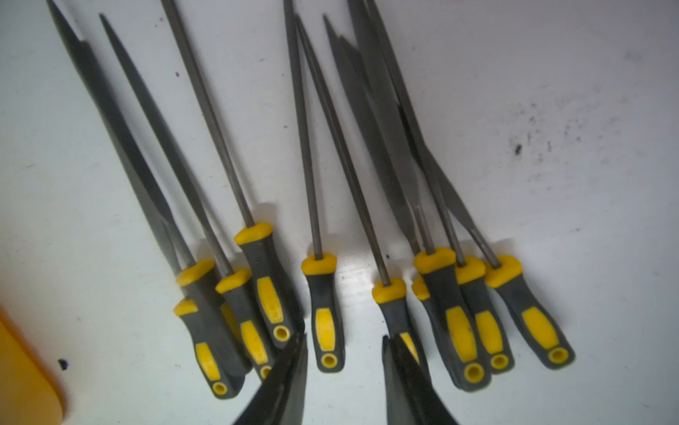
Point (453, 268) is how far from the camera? 103 mm
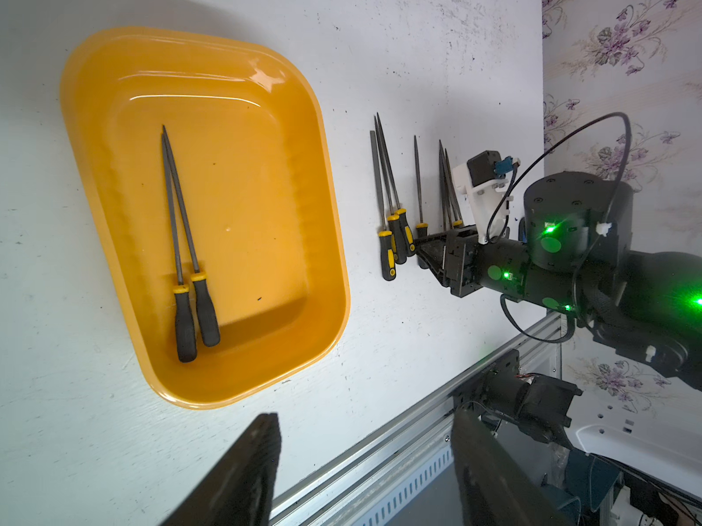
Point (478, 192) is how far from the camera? 317 mm
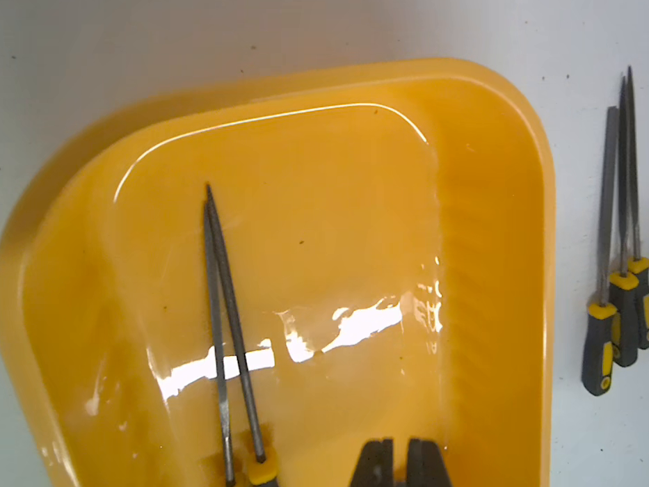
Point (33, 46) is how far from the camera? 162 mm
